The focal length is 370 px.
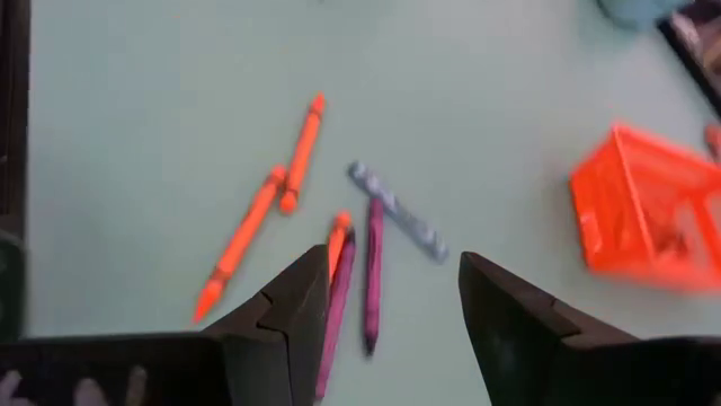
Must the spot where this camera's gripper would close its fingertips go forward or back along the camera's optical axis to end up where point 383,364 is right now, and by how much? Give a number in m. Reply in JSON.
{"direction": "forward", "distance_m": 0.086}

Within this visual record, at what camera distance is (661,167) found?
30.7 centimetres

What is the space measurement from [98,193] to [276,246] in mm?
89

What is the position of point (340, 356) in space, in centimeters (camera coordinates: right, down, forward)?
(-1.3, 7.9, 18.8)

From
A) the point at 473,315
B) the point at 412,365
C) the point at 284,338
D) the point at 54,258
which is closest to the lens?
the point at 284,338

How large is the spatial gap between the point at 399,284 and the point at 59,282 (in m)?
0.165

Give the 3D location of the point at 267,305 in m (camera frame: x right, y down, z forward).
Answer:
(-0.019, 0.020, 0.071)

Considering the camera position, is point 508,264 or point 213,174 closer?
point 213,174

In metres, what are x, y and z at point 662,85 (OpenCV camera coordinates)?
(0.393, -0.157, 0.480)

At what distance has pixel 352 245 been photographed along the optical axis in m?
0.214

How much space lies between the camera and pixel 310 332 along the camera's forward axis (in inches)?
3.12

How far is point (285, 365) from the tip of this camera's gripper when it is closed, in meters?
0.053

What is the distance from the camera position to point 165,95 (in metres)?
0.211

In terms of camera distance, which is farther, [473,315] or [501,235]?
[501,235]

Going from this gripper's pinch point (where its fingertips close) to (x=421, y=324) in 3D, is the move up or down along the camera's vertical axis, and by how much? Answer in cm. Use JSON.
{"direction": "down", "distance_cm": 5.1}

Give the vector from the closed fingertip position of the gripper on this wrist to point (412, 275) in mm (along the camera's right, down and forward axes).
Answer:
(18, 25, 115)

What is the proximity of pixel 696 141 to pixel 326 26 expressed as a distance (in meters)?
0.473

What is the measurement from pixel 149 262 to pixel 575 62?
460 millimetres

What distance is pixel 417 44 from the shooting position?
320 mm

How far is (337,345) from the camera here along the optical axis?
0.623 feet

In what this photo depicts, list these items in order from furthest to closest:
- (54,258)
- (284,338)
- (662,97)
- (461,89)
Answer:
(662,97)
(461,89)
(54,258)
(284,338)

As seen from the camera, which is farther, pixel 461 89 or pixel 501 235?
pixel 461 89

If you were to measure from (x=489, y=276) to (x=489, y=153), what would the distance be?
0.755ft

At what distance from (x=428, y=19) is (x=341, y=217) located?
9.04 inches

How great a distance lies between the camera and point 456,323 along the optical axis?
22.2cm

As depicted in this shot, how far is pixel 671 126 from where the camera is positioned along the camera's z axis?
1.443ft

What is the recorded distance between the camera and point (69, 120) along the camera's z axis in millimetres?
185
